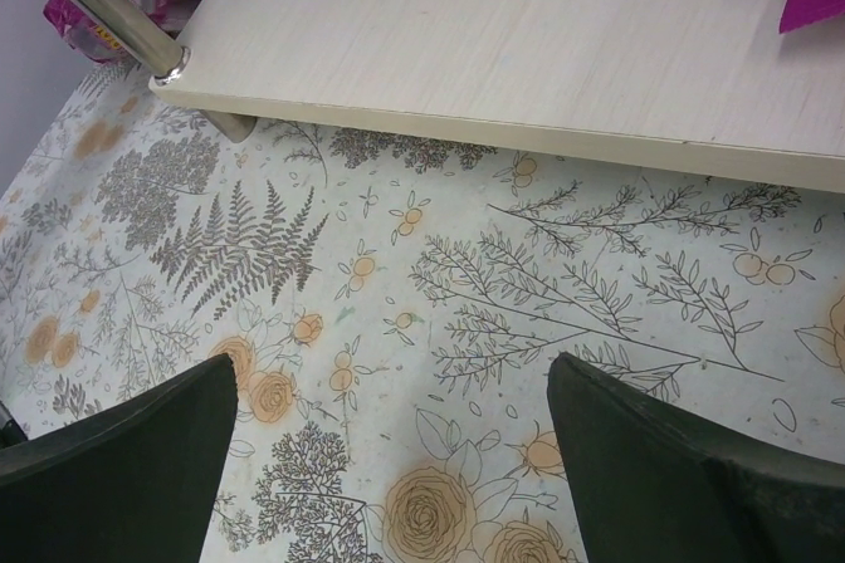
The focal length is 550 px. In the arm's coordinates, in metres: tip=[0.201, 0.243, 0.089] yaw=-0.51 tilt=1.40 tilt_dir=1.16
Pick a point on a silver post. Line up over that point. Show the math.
Silver post: pixel (160, 55)
Going straight down, the gripper lands at: (499, 435)
Error right in the picture ≈ -0.164 m
Error up in the picture ≈ 0.235 m
Picture right, in the arm's axes = (cos(yaw), sin(yaw)) = (cos(-0.51), sin(-0.51)) = (0.873, -0.488)
Picture up, in the arm's axes = (-sin(yaw), cos(yaw)) = (0.488, 0.873)
Move = error right × picture right + error up × picture up = -0.164 × (0.873, -0.488) + 0.235 × (0.488, 0.873) = (-0.028, 0.285) m
Goal = tip + move = (0.201, 0.243) + (-0.028, 0.285) = (0.173, 0.528) m
Distance to move = √((-0.028)² + 0.285²) = 0.286 m
Lined up before the move (within 0.02 m)? 0.286 ≥ 0.02, so no
